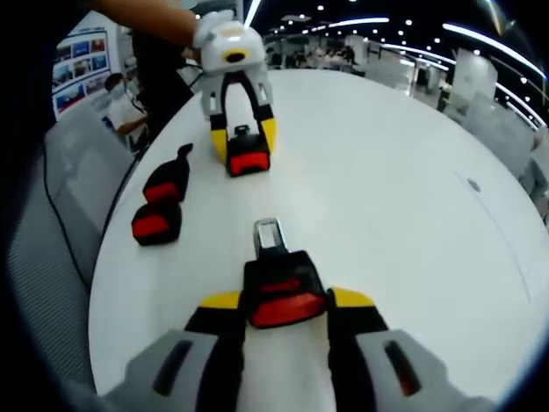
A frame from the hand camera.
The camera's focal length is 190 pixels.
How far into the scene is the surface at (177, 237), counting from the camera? 0.163 metres.
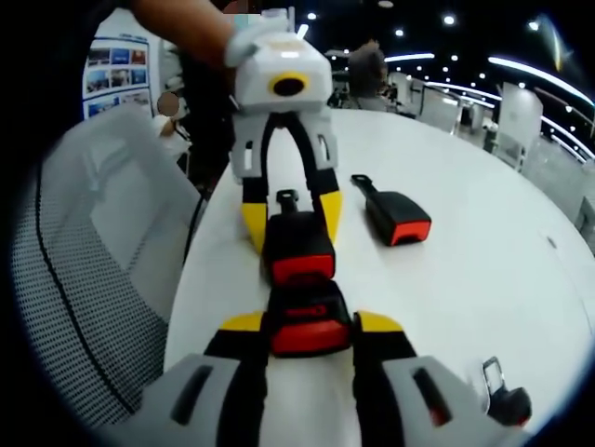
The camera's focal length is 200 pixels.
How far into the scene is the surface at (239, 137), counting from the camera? 0.153 metres.
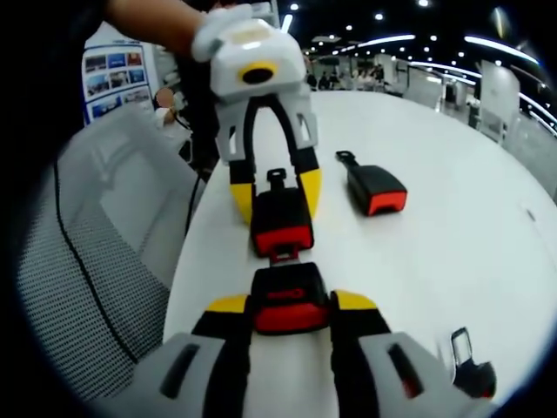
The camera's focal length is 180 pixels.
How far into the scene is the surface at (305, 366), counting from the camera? 0.089 metres.
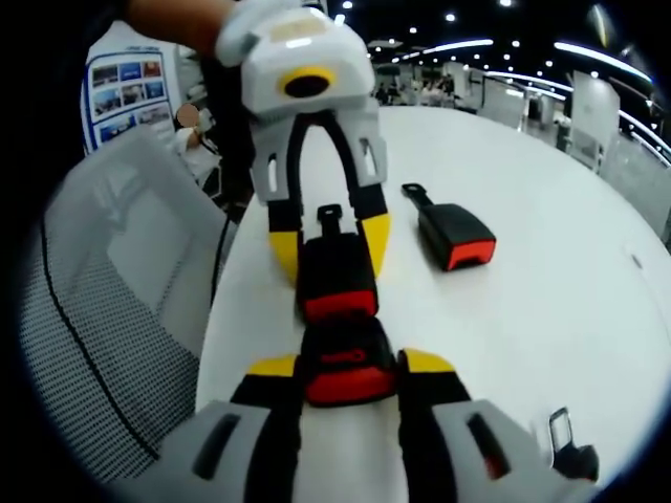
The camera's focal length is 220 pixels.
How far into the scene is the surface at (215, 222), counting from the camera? 0.237 metres.
